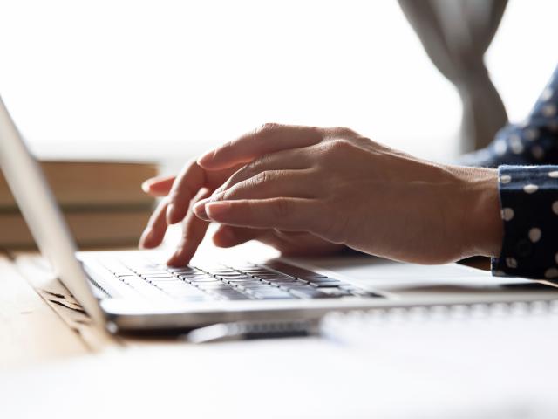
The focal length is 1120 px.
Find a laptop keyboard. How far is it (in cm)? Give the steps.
Position in the image: (232, 282)
Edge pixels: (112, 274), (378, 295)
Apparent size = √((378 - 112)² + (295 - 274)²) = 267 px
True size ≈ 10.5 cm
Distance from the camera = focal length × true size / apparent size = 1120 × 10.5 / 267 = 44.0 cm
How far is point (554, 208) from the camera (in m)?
0.464
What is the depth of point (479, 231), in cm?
46.8
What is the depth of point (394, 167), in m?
0.481
